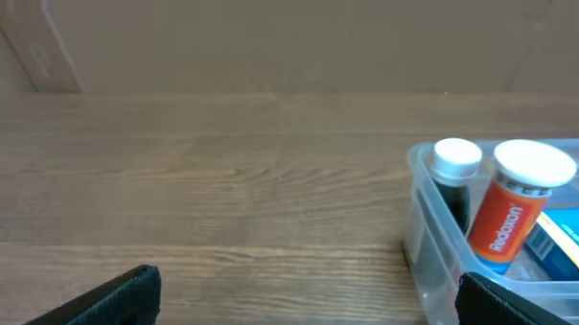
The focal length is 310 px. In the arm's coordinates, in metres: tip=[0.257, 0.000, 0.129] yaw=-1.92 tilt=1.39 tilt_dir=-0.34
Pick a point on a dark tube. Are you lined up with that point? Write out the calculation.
Dark tube: pixel (455, 187)
Going straight down, the gripper lands: below the picture
Gap right in the picture ≈ 0.096 m
Gap up in the picture ≈ 0.102 m
Picture right, in the arm's axes = (cos(yaw), sin(yaw)) = (cos(-1.92), sin(-1.92)) = (-0.342, -0.940)
Picture up, in the arm's axes = (-sin(yaw), cos(yaw)) = (0.940, -0.342)
Move = gap right × picture right + gap up × picture up = 0.096 × (-0.342, -0.940) + 0.102 × (0.940, -0.342) = (0.063, -0.125) m
Target = tip + move = (0.257, 0.000) + (0.063, -0.125) = (0.320, -0.125) m
Length of the move = √(0.063² + (-0.125)²) = 0.140 m
Lined up (within 0.02 m)? 0.140 ≥ 0.02, so no
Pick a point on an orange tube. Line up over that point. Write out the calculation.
Orange tube: pixel (519, 220)
Going straight down, the gripper lands: below the picture
Gap right in the picture ≈ 0.110 m
Gap up in the picture ≈ 0.059 m
Picture right, in the arm's axes = (cos(yaw), sin(yaw)) = (cos(-1.92), sin(-1.92)) = (-0.342, -0.940)
Picture up, in the arm's axes = (-sin(yaw), cos(yaw)) = (0.940, -0.342)
Move = gap right × picture right + gap up × picture up = 0.110 × (-0.342, -0.940) + 0.059 × (0.940, -0.342) = (0.018, -0.124) m
Target = tip + move = (0.257, 0.000) + (0.018, -0.124) = (0.275, -0.124) m
Length of the move = √(0.018² + (-0.124)²) = 0.125 m
Already lined up (within 0.02 m)? 0.125 ≥ 0.02, so no
